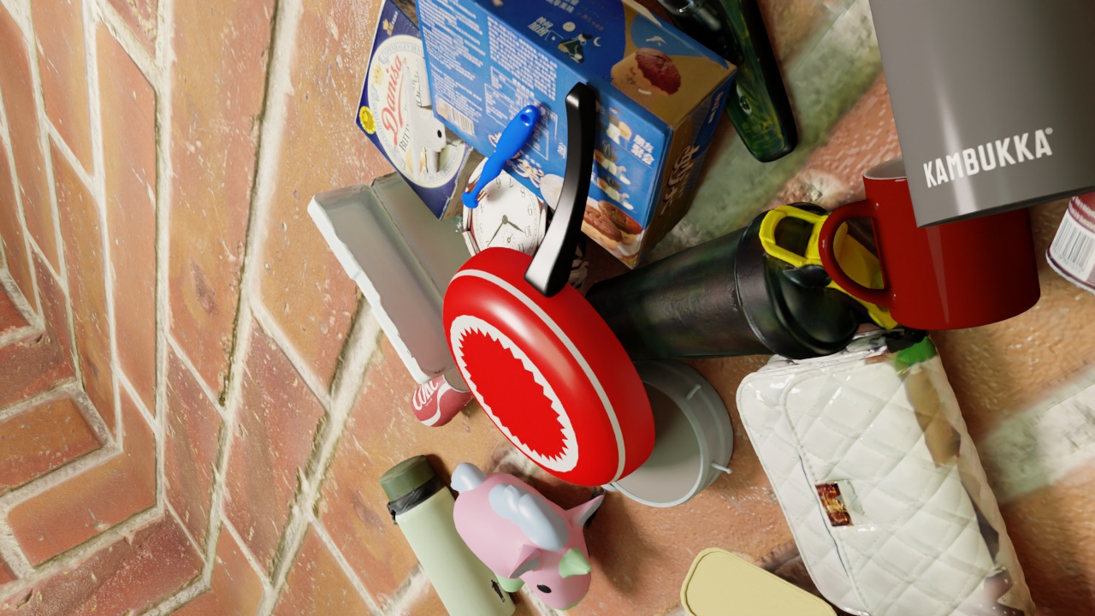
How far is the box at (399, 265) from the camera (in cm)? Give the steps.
Opposite edges: (333, 190), (454, 379)
Real span across the line of sight ≈ 20.9 cm
Span in pixels = √((454 - 333)² + (379 - 190)²) = 224 px
Focal length ≈ 780 px
Depth = focal length · real span / span in pixels = 780 · 20.9 / 224 = 72.8 cm
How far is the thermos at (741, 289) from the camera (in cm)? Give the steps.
Opposite edges: (630, 357), (873, 254)
Real span across the line of sight ≈ 17.9 cm
Span in pixels = √((873 - 630)² + (357 - 254)²) = 264 px
Depth = focal length · real span / span in pixels = 780 · 17.9 / 264 = 52.9 cm
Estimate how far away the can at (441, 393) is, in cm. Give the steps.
Opposite edges: (414, 415), (465, 384)
Real span across the line of sight ≈ 6.6 cm
Span in pixels = √((465 - 414)² + (415 - 384)²) = 60 px
Depth = focal length · real span / span in pixels = 780 · 6.6 / 60 = 85.8 cm
